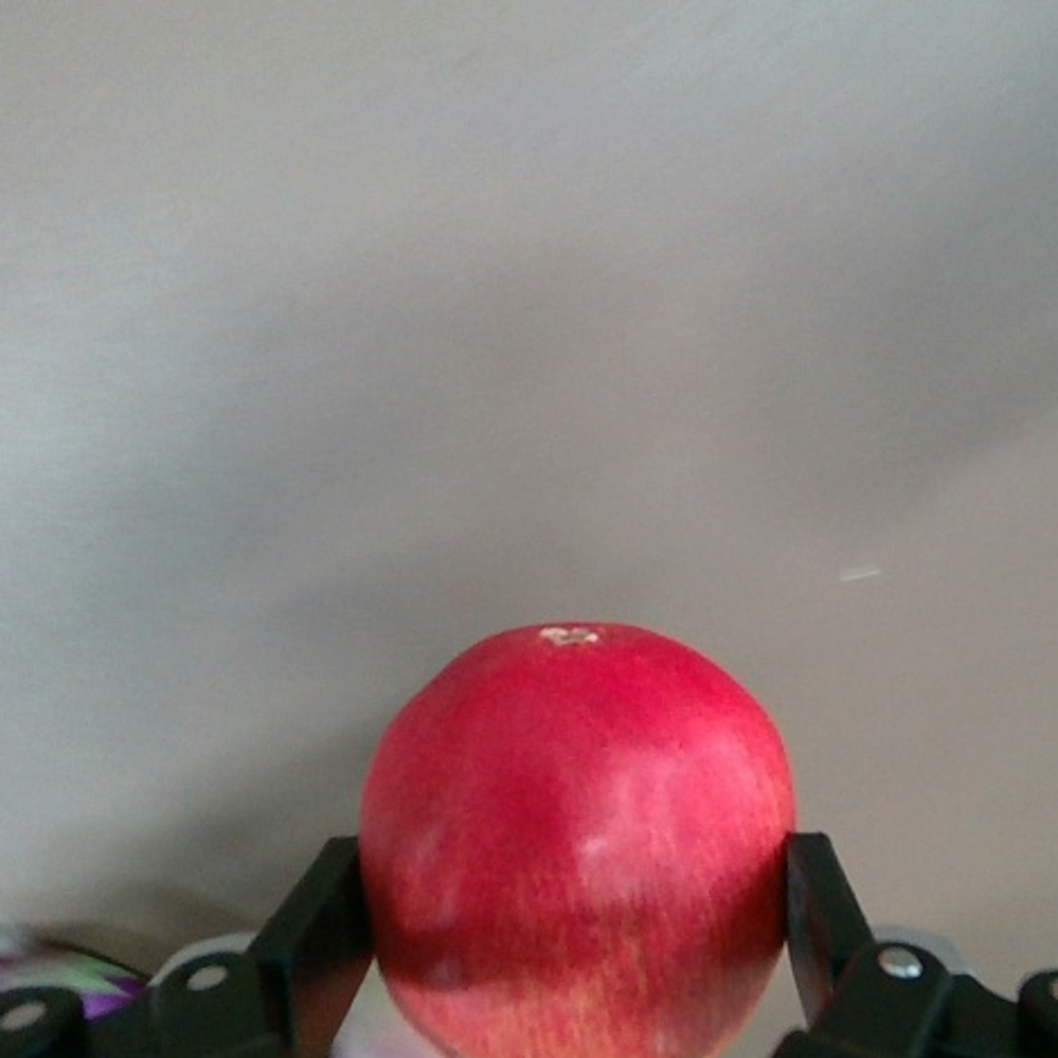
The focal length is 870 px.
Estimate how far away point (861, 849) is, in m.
0.382
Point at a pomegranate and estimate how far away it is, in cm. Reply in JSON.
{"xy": [577, 811], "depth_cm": 12.5}
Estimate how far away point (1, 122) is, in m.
0.247
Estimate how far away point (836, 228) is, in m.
0.273
